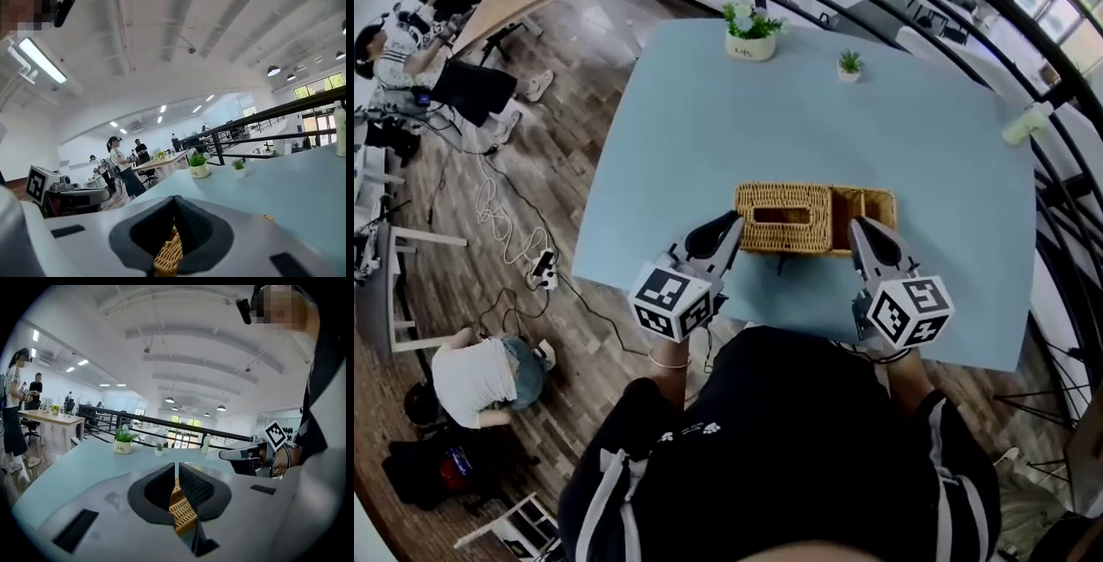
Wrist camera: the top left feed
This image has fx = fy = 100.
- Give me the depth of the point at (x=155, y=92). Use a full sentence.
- The point at (x=155, y=92) is at a depth of 2.75 m.
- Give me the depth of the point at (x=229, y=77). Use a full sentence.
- The point at (x=229, y=77) is at a depth of 3.47 m.
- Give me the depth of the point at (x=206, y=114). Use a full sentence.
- The point at (x=206, y=114) is at a depth of 5.60 m.
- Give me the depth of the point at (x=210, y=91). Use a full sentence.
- The point at (x=210, y=91) is at a depth of 3.21 m.
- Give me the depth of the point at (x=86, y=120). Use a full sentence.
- The point at (x=86, y=120) is at a depth of 2.26 m.
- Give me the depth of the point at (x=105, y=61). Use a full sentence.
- The point at (x=105, y=61) is at a depth of 1.93 m.
